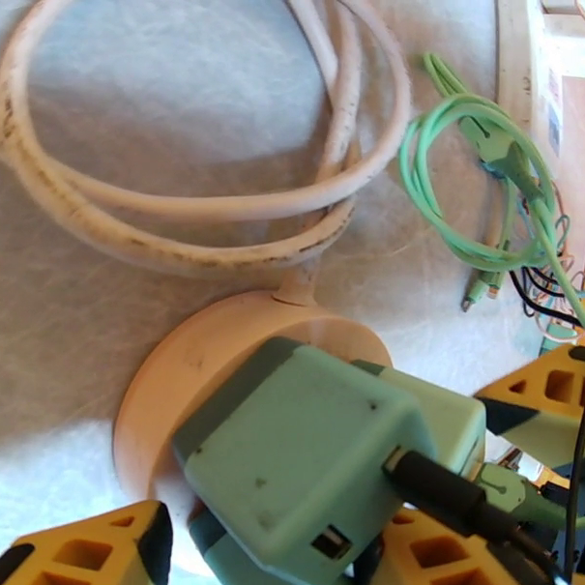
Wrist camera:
lateral move to align with the round socket @ (183, 387) - 0.020m to the left.
fingertips to the round socket @ (183, 387) along approach axis - 0.020m.
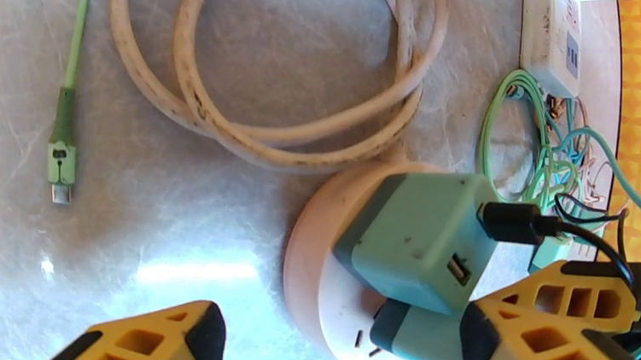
lateral move to align with the teal plug @ (418, 239) - 0.021m to the right.
fingertips to the green lead @ (61, 159) along approach axis - 0.019m.
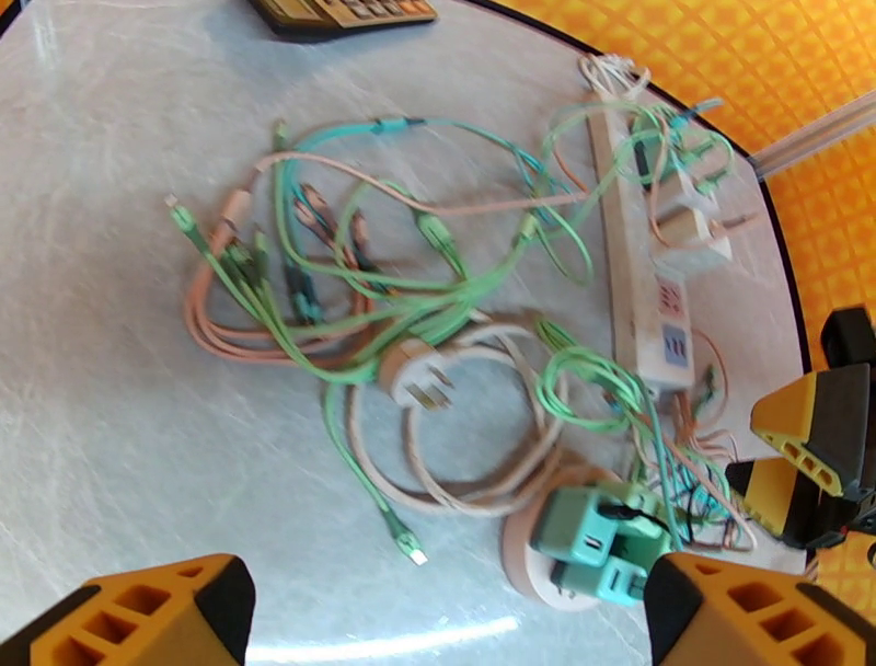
lateral move to align with the round beige socket disc @ (521, 560) - 0.046m to the right.
fingertips to the long white plastic power strip @ (640, 307) along approach axis - 0.259m.
